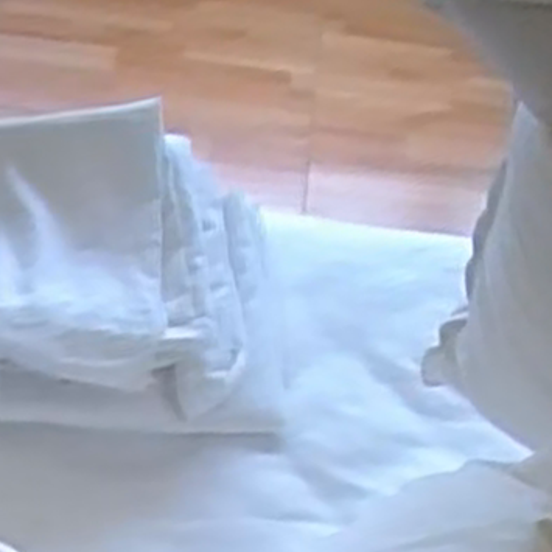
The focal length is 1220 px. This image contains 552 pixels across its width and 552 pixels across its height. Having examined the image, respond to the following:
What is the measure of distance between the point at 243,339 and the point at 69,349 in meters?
0.14

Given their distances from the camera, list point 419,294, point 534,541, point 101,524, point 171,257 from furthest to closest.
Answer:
point 419,294 → point 171,257 → point 101,524 → point 534,541

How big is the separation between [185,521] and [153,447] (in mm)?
62

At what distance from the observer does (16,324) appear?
2.655 feet

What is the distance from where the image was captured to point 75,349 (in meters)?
0.81

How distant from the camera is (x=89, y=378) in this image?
2.682 feet

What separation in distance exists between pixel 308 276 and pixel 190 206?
12.8 centimetres

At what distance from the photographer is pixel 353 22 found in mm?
2388

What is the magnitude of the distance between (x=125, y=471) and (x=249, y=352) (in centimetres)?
13.2

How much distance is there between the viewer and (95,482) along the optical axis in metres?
0.82

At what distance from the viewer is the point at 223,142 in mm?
2059

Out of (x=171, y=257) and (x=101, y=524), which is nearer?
(x=101, y=524)

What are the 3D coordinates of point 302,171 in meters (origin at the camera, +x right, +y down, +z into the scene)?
(0.043, -0.171, 2.018)

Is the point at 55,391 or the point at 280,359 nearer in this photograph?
the point at 55,391

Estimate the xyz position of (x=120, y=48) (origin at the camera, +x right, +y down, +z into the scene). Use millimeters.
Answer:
(-279, -407, 2179)

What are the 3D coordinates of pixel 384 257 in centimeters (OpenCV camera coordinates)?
(9.3, -1.6, 105.6)

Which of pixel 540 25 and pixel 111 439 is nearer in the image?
pixel 540 25

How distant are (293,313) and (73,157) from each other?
0.693 feet

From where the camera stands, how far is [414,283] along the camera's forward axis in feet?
3.36

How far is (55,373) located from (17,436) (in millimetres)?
51

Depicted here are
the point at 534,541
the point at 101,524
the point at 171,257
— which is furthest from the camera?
the point at 171,257

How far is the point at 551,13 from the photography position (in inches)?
17.51

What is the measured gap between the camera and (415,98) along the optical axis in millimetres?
2210
